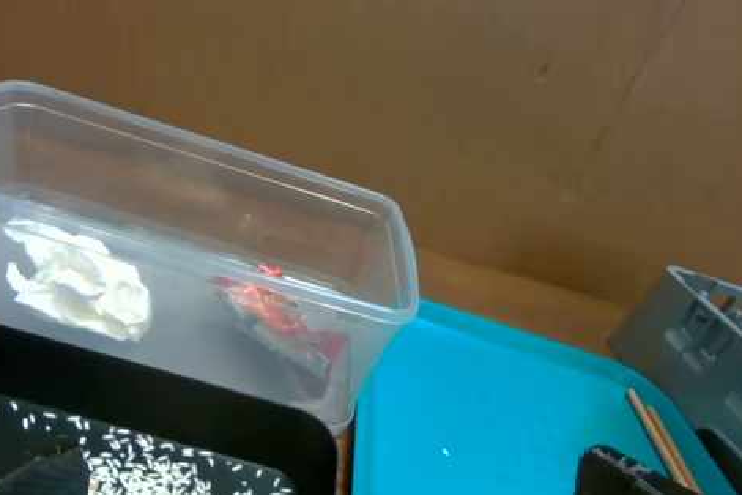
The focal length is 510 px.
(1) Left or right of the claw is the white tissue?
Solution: Left, that's it.
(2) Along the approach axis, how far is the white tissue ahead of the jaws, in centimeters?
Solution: Something like 17.4 cm.
